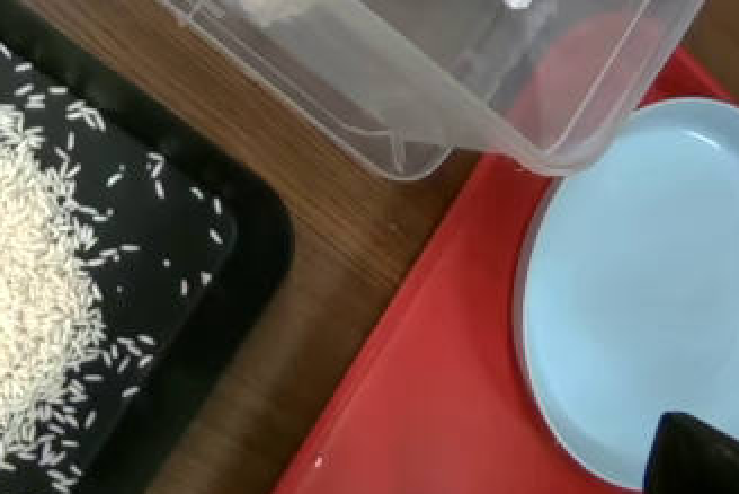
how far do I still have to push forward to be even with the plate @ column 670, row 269 Still 9.3 in.
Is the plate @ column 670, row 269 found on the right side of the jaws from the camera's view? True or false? true
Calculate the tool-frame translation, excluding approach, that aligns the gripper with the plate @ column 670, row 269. You'd move 7.2 in right and 4.7 in down.
